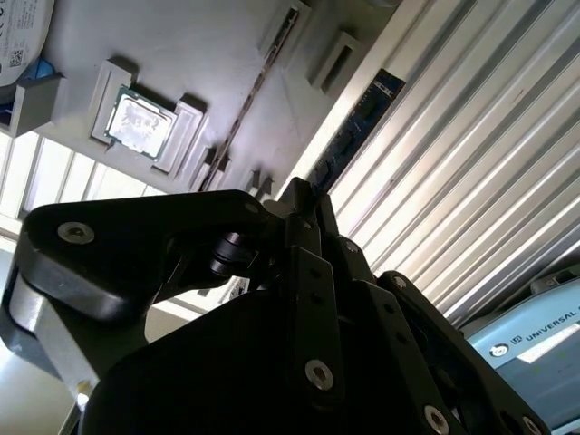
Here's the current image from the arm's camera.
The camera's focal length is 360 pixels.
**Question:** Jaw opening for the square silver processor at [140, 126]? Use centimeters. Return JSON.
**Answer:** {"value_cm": 3.7}

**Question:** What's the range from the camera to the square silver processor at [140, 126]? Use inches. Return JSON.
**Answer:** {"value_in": 9.1}

